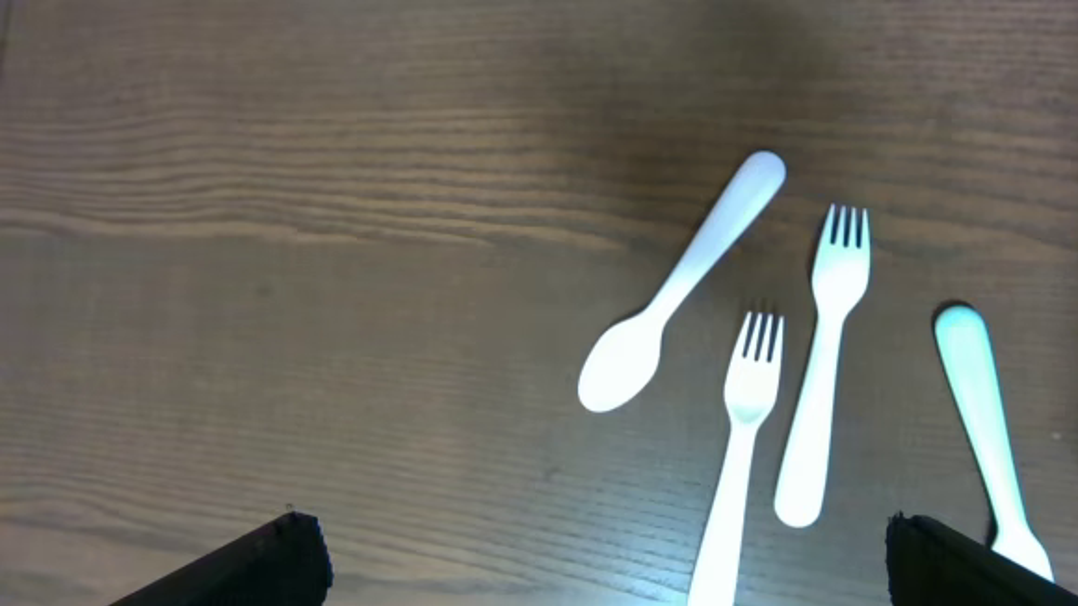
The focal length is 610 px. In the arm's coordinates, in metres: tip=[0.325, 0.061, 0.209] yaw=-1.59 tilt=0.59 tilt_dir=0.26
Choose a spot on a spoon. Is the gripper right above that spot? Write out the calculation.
Spoon: at (625, 354)
Spot straight below the gripper: (672, 448)
Error right in the picture: about -0.024 m
Error up in the picture: about 0.049 m
Picture right, in the arm's axes = (cos(yaw), sin(yaw)) = (cos(-1.59), sin(-1.59)) = (-0.019, -1.000)
Picture up, in the arm's axes = (-sin(yaw), cos(yaw)) = (1.000, -0.019)
Move = error right * picture right + error up * picture up = -0.024 * (-0.019, -1.000) + 0.049 * (1.000, -0.019) = (0.049, 0.023) m
Target = tip + move = (0.325, 0.061) + (0.049, 0.023) = (0.374, 0.084) m
Distance to move = sqrt(0.049^2 + 0.023^2) = 0.054 m
Lined up (within 0.02 m)? 0.054 >= 0.02, so no
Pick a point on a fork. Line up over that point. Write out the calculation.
Fork: at (844, 248)
Spot straight below the gripper: (672, 448)
Error right in the picture: about 0.085 m
Error up in the picture: about 0.100 m
Picture right, in the arm's axes = (cos(yaw), sin(yaw)) = (cos(-1.59), sin(-1.59)) = (-0.019, -1.000)
Picture up, in the arm's axes = (-sin(yaw), cos(yaw)) = (1.000, -0.019)
Move = error right * picture right + error up * picture up = 0.085 * (-0.019, -1.000) + 0.100 * (1.000, -0.019) = (0.098, -0.087) m
Target = tip + move = (0.325, 0.061) + (0.098, -0.087) = (0.423, -0.026) m
Distance to move = sqrt(0.098^2 + (-0.087)^2) = 0.131 m
Lined up already (within 0.02 m)? 0.131 >= 0.02, so no
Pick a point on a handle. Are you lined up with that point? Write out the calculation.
Handle: at (757, 179)
Spot straight below the gripper: (672, 448)
Error right in the picture: about 0.044 m
Error up in the picture: about 0.138 m
Picture right, in the arm's axes = (cos(yaw), sin(yaw)) = (cos(-1.59), sin(-1.59)) = (-0.019, -1.000)
Picture up, in the arm's axes = (-sin(yaw), cos(yaw)) = (1.000, -0.019)
Move = error right * picture right + error up * picture up = 0.044 * (-0.019, -1.000) + 0.138 * (1.000, -0.019) = (0.137, -0.047) m
Target = tip + move = (0.325, 0.061) + (0.137, -0.047) = (0.462, 0.014) m
Distance to move = sqrt(0.137^2 + (-0.047)^2) = 0.145 m
Lined up (within 0.02 m)? 0.145 >= 0.02, so no
